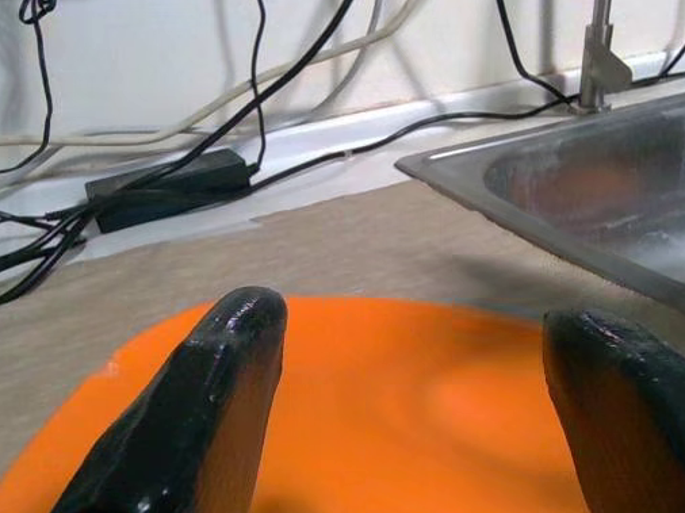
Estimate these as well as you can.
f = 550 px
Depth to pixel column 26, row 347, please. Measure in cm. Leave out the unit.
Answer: 31.0
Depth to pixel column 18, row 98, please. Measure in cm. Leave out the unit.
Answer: 46.1
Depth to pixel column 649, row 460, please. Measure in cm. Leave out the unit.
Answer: 6.6
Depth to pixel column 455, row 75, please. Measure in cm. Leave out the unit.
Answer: 59.7
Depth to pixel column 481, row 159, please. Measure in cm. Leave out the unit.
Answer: 50.5
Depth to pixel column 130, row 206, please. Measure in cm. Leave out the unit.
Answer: 45.7
